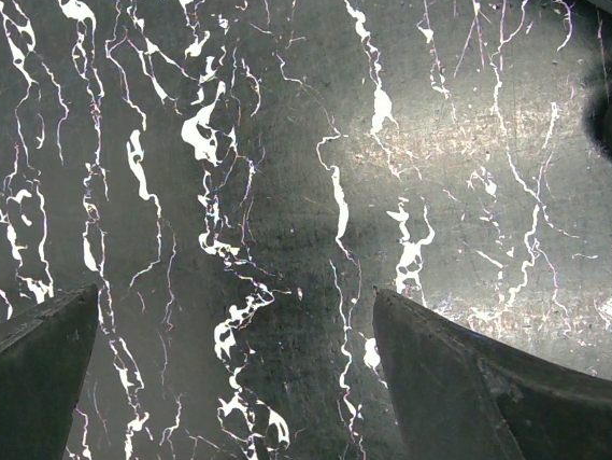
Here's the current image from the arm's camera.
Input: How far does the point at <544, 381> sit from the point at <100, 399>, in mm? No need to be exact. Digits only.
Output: 361
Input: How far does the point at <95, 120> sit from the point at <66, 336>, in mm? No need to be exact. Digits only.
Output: 269
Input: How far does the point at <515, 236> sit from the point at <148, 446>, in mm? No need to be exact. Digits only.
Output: 308
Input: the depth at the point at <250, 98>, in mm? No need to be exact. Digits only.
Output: 323
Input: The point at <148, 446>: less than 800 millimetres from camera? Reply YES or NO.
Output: YES
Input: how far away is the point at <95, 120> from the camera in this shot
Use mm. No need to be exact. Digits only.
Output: 339
